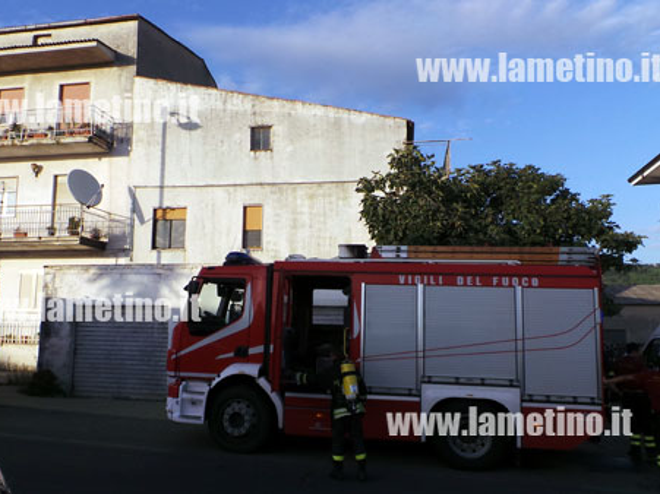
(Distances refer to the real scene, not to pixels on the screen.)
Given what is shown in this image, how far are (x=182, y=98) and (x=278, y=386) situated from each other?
13310 millimetres

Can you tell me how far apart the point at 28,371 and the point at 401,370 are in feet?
41.1

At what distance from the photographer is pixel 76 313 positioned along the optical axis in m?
15.1

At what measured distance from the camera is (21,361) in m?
17.1

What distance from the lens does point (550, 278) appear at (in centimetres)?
842

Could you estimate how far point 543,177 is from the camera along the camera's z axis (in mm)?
15805

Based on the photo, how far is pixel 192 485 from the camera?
668 centimetres

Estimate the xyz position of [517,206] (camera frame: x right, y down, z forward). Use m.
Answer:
(4.55, -0.98, 14.75)

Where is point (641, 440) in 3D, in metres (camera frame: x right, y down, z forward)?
(4.65, 2.90, 9.18)

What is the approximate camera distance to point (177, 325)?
30.0 ft

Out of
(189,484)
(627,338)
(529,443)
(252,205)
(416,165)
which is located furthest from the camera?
(627,338)

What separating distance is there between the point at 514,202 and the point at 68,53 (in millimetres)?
14732

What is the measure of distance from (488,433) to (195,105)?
14.6 metres

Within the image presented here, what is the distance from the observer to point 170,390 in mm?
8960

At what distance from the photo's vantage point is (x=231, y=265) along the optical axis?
9.40 meters

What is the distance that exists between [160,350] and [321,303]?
220 inches

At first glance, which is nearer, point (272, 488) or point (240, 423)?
point (272, 488)

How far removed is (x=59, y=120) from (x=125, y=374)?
31.6ft

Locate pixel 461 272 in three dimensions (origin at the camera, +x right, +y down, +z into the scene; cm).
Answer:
(187, 36, 856)

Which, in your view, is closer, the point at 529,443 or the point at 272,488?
the point at 272,488

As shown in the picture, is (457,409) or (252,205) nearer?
(457,409)

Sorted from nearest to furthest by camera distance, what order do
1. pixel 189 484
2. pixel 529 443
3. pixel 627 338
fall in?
pixel 189 484 < pixel 529 443 < pixel 627 338

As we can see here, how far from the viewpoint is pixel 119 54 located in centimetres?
1957
